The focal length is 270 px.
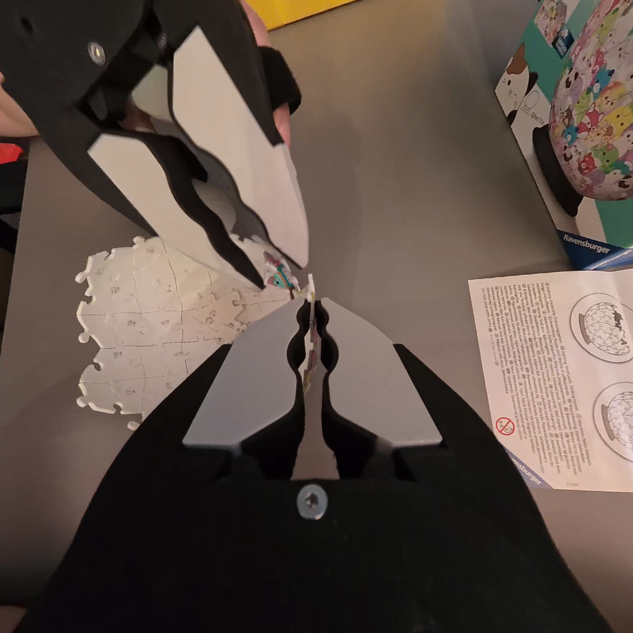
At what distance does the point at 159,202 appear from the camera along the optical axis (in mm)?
120

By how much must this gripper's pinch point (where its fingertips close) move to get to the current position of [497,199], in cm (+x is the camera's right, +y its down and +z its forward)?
(15.8, -9.4, 8.4)

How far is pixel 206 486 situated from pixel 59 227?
1.152 feet

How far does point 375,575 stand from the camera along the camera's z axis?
4.1 cm

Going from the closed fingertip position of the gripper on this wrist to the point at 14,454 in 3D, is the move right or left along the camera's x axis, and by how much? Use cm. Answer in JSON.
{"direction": "left", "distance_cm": 25.1}

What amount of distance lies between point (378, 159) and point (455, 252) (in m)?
0.114

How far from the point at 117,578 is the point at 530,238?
0.291 metres

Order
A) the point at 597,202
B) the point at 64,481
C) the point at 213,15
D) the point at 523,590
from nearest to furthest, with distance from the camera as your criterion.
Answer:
the point at 523,590 < the point at 213,15 < the point at 597,202 < the point at 64,481

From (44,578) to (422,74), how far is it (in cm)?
54.2

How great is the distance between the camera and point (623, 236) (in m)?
0.170

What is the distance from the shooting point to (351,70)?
280mm

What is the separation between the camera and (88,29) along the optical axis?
8.8 cm

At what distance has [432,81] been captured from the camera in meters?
0.266

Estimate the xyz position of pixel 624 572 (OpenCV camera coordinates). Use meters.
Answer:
(0.188, 0.156, 0.162)

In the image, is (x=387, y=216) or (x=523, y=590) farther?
(x=387, y=216)

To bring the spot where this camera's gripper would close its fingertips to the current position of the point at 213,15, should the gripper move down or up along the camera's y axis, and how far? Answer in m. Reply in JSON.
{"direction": "up", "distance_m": 0.090}

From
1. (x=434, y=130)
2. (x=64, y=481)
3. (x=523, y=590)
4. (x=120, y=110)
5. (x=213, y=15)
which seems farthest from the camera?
(x=434, y=130)

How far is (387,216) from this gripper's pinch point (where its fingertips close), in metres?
0.139

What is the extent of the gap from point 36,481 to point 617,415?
43.7 centimetres

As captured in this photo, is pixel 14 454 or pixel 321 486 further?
pixel 14 454

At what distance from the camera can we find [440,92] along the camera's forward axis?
0.859 ft

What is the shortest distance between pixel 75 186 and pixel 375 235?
322 mm

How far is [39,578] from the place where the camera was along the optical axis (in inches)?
7.74

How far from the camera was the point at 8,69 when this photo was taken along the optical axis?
96 millimetres

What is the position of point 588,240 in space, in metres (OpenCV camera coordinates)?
(0.197, -0.055, 0.192)

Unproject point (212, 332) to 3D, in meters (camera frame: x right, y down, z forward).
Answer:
(-0.081, 0.012, 0.206)

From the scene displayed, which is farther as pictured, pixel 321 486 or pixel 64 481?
pixel 64 481
